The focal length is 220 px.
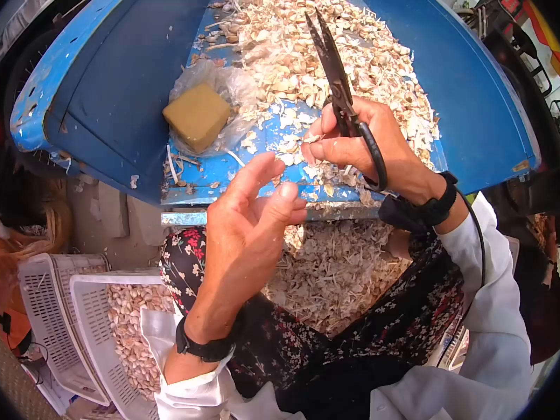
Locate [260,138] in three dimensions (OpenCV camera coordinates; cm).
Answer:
(-3.1, -11.7, 34.0)

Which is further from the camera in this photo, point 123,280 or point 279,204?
point 123,280

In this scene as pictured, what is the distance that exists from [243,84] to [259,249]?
11.70 inches

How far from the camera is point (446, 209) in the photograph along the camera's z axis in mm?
183

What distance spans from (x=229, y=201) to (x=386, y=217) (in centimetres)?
18.7

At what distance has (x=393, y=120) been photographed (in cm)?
17.1

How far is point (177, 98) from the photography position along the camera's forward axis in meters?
0.293

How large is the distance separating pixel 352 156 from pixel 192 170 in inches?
9.65

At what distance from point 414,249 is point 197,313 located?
508 millimetres

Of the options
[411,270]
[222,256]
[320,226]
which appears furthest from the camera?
[320,226]

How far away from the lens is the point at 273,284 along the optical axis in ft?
1.933

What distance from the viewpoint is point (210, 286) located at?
16.3 centimetres

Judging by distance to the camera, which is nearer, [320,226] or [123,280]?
[123,280]

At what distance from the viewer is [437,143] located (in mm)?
398

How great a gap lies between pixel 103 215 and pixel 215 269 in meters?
0.715

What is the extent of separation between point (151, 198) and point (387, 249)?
26.34 inches

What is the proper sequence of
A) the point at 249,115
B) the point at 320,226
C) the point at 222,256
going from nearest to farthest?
the point at 222,256, the point at 249,115, the point at 320,226

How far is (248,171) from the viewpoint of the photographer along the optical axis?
0.598 ft

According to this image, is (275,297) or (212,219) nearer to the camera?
(212,219)

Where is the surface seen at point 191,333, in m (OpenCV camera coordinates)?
(-0.079, 0.114, 0.160)

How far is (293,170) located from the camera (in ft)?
1.101

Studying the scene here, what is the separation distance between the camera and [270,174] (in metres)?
0.217

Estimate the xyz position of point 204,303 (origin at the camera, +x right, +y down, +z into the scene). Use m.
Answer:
(-0.062, 0.079, 0.161)
